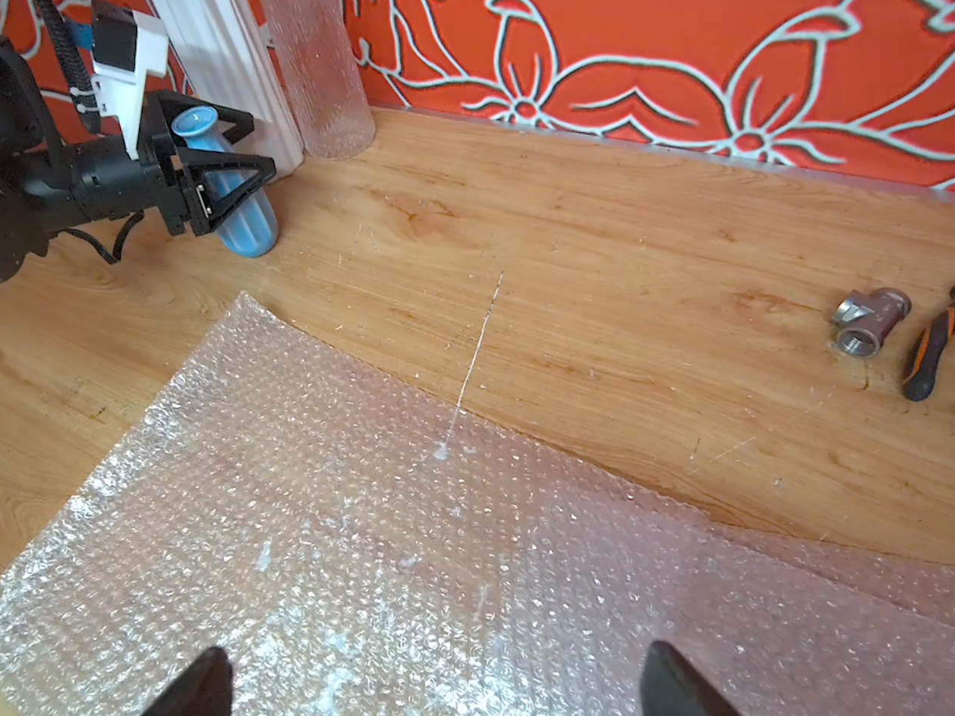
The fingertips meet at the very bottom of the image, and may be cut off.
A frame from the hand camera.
The separation between the fingertips and the bubble wrap located at column 432, row 584 measures 24.3 centimetres.
